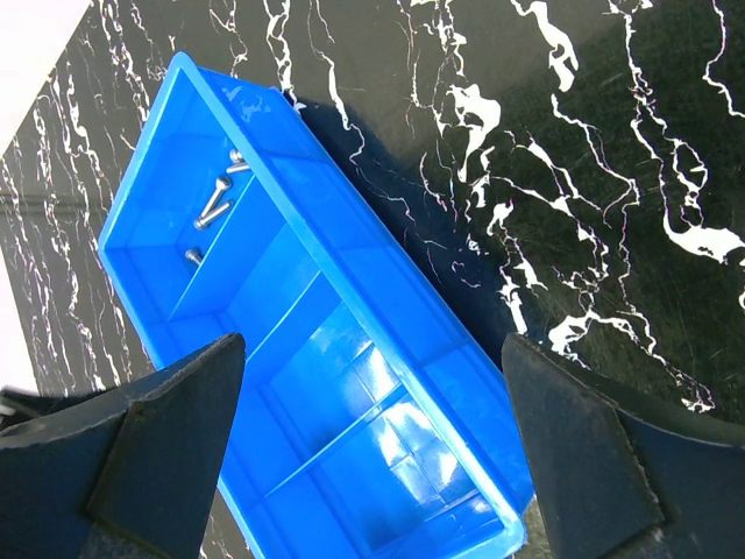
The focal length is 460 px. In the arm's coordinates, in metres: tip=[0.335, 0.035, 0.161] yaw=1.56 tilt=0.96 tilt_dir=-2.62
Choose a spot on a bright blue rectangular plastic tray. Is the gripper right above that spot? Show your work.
Bright blue rectangular plastic tray: at (374, 447)
Where the gripper would land: (521, 298)
Error right in the image ≈ -0.109 m
Error up in the image ≈ -0.119 m
Image right, in the arm's axes = (cos(yaw), sin(yaw)) = (cos(1.56), sin(1.56)) = (0.011, 1.000)
Image up, in the arm's axes = (-sin(yaw), cos(yaw)) = (-1.000, 0.011)
Move = error right * image right + error up * image up = -0.109 * (0.011, 1.000) + (-0.119) * (-1.000, 0.011) = (0.118, -0.110) m
Target = tip + move = (0.335, 0.035) + (0.118, -0.110) = (0.453, -0.075) m
Length of the move = sqrt(0.118^2 + (-0.110)^2) = 0.161 m
Lined up (within 0.02 m)? 0.161 >= 0.02, so no
